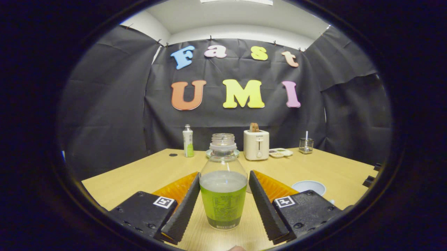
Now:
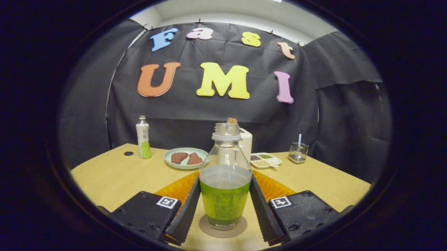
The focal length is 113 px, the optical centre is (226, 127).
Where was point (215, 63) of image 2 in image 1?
[234, 80]
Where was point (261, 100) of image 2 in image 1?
[274, 107]
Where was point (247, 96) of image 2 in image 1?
[262, 105]
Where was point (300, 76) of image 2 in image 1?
[304, 82]
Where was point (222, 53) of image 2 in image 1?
[238, 69]
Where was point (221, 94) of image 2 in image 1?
[242, 105]
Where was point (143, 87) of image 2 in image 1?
[177, 102]
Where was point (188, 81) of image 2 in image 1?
[215, 96]
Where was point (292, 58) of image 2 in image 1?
[296, 66]
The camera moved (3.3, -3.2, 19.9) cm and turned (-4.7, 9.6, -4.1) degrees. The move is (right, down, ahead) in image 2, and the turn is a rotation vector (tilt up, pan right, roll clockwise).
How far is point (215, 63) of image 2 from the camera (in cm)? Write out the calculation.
Same point in image 1: (234, 80)
Lens distortion: too large to triangulate
Depth ≈ 65.5 cm
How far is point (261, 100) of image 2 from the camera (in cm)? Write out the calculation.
Same point in image 1: (274, 107)
Lens distortion: too large to triangulate
Depth ≈ 71.2 cm
